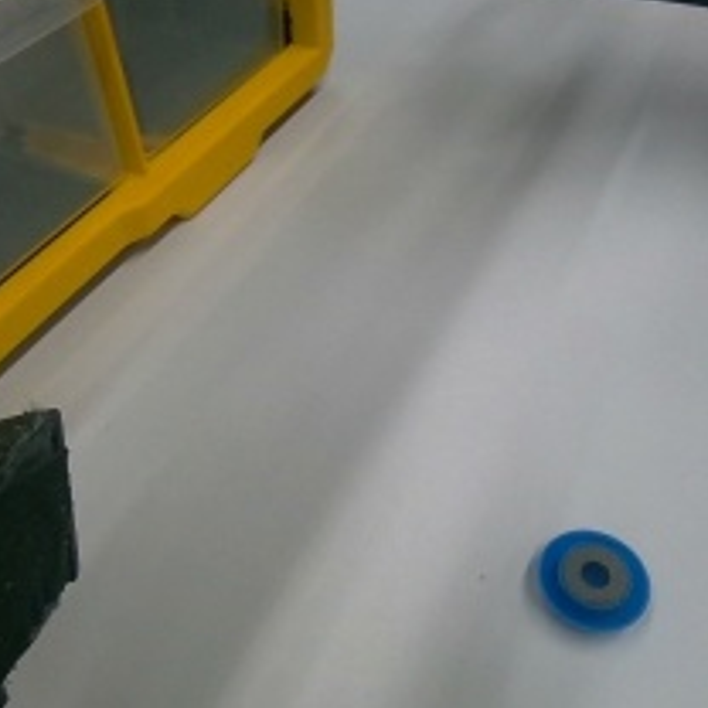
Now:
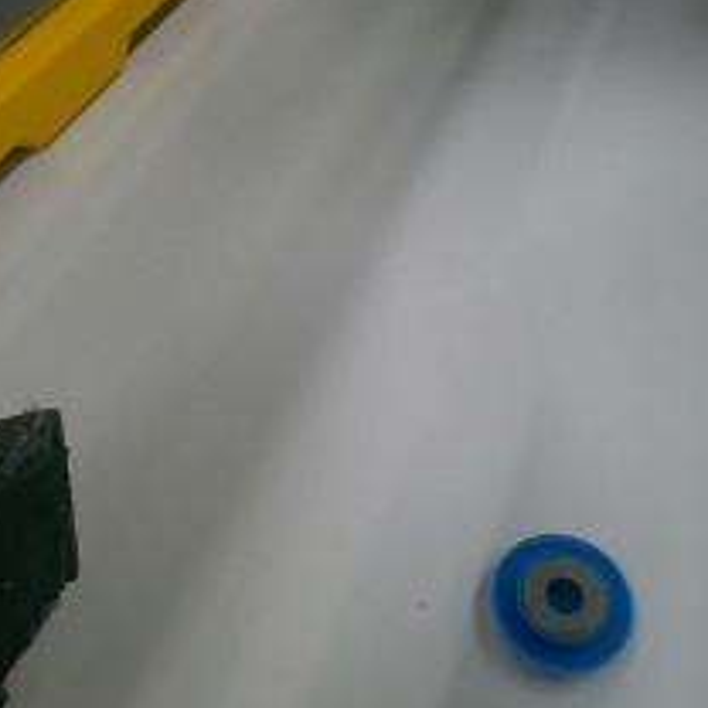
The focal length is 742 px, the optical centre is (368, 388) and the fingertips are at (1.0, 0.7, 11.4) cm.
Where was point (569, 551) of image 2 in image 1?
[599, 543]
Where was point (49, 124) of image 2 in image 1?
[198, 199]
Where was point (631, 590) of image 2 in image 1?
[648, 574]
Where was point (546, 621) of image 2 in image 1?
[580, 592]
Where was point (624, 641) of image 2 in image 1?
[642, 612]
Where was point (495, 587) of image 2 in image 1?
[540, 565]
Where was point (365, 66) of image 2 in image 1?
[447, 163]
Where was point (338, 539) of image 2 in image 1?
[417, 525]
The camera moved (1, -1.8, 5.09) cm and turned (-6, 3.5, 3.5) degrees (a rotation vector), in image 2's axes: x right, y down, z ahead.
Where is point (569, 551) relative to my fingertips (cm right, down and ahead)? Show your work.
In image 1: (599, 543)
Lens distortion: small
Corrected for the turn = (599, 543) rotated by (6, -3.5, -3.5) degrees = (553, 449)
Disparity in y = 449 - 551 = -102 px
Pixels from centre = 449 - 388 = 61 px
Depth = (focal length * move down - pixels from centre * move ahead) / disparity = (742 * (-1.8) - 61 * 5.09) / (-102) = (-1335.6 - 310.49) / (-102) = -1646.09 / (-102) = 16.1 cm
Right of the camera = (x - centre x) * depth / focal length = (569 - 368) * 16.1 / 742 = 4.4 cm
Down from the camera = (y - centre y) * depth / focal length = (551 - 388) * 16.1 / 742 = 3.5 cm
Offset = (right, down, depth) - fingertips = (4.4, 3.5, 16.1) - (1.0, 0.7, 11.4) = (3.4, 2.8, 4.7) cm
Between the fingers? no
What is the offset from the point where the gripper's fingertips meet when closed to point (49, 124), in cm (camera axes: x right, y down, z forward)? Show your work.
In image 1: (198, 199)
Lens distortion: small
Corrected for the turn = (198, 199) rotated by (6, -3.5, -3.5) degrees = (129, 123)
Disparity in x = 129 - 49 = 80 px
Pixels from centre = 129 - 368 = -239 px
Depth = (focal length * move right - pixels from centre * move ahead) / disparity = (742 * 1 - (-239) * 5.09) / 80 = (742 - (-1216.51)) / 80 = 1958.51 / 80 = 24.5 cm
Right of the camera = (x - centre x) * depth / focal length = (49 - 368) * 24.5 / 742 = -10.5 cm
Down from the camera = (y - centre y) * depth / focal length = (124 - 388) * 24.5 / 742 = -8.7 cm
Offset = (right, down, depth) - fingertips = (-10.5, -8.7, 24.5) - (1.0, 0.7, 11.4) = (-11.5, -9.4, 13.1) cm
Between the fingers? no
